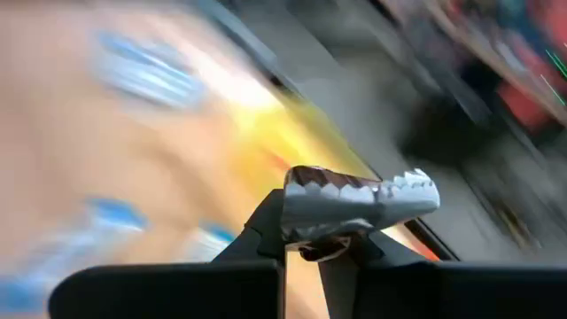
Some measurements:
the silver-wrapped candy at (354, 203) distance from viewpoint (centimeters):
6.4
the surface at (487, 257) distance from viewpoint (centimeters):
200.9
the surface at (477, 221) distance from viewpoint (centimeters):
225.8
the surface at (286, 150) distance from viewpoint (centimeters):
40.4
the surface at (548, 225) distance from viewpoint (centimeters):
262.4
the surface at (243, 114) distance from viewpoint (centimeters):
41.4
